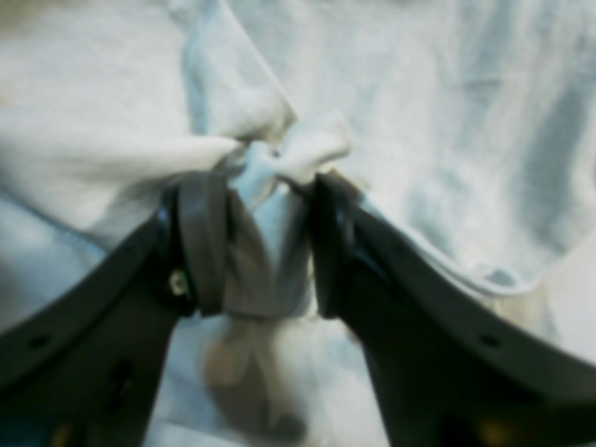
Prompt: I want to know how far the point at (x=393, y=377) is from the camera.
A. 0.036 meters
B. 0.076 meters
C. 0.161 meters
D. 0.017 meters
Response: B

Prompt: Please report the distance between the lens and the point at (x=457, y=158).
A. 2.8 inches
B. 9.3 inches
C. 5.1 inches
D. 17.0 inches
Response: C

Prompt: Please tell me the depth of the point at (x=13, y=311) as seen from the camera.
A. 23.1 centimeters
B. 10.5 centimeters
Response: B

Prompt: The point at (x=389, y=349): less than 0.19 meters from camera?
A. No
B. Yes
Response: B

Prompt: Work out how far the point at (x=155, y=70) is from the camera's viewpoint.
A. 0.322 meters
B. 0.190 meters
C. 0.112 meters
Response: C

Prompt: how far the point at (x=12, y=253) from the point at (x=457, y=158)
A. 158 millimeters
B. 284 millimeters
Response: A

